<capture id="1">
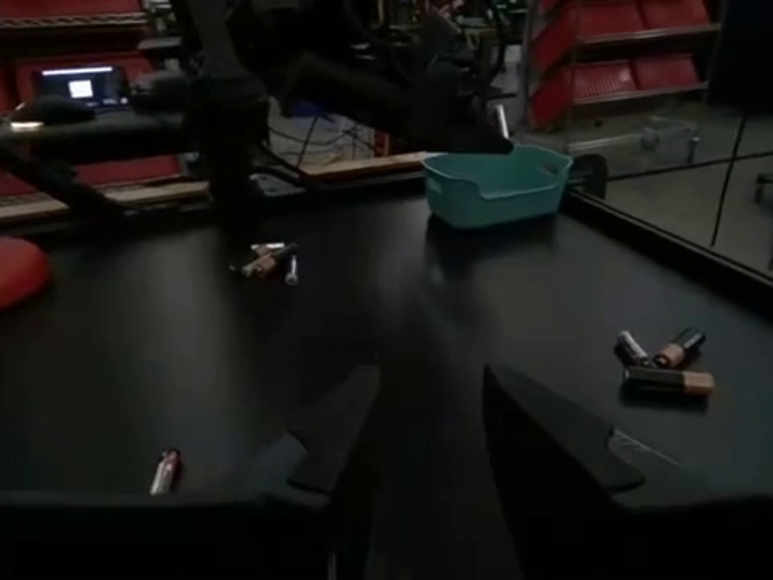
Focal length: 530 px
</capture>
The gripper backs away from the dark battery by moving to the left.
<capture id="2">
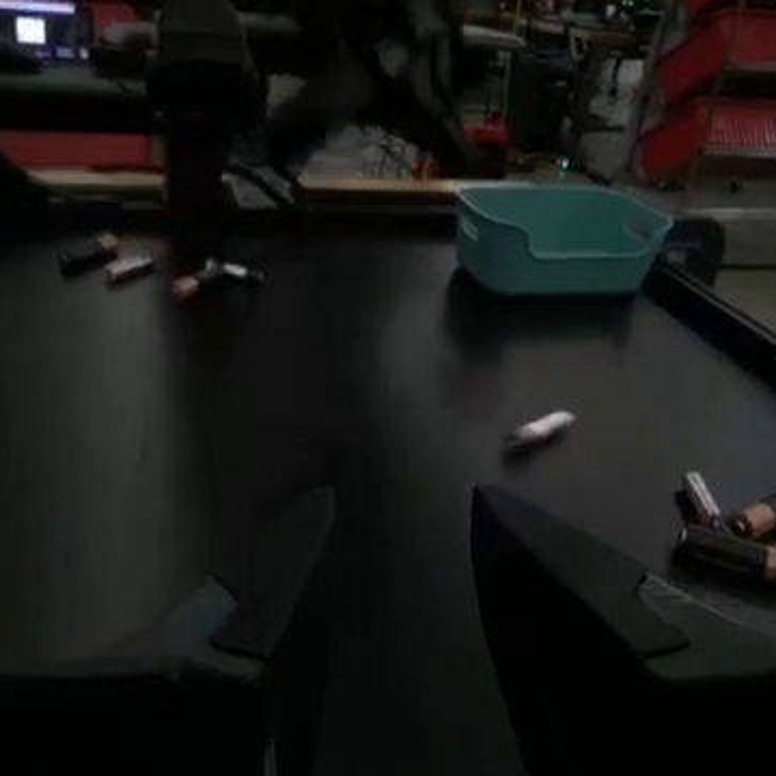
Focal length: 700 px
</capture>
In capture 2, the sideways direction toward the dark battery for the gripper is right.
